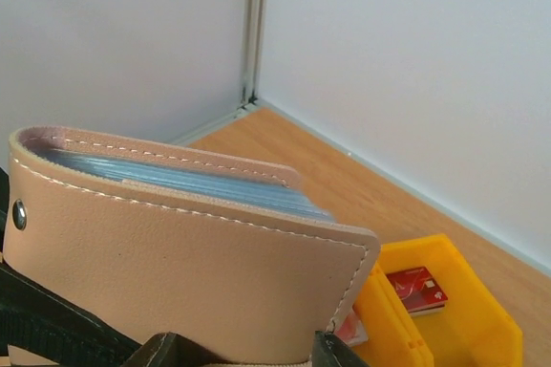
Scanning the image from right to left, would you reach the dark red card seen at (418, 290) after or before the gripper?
Before

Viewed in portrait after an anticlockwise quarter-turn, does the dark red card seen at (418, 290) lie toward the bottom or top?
Top

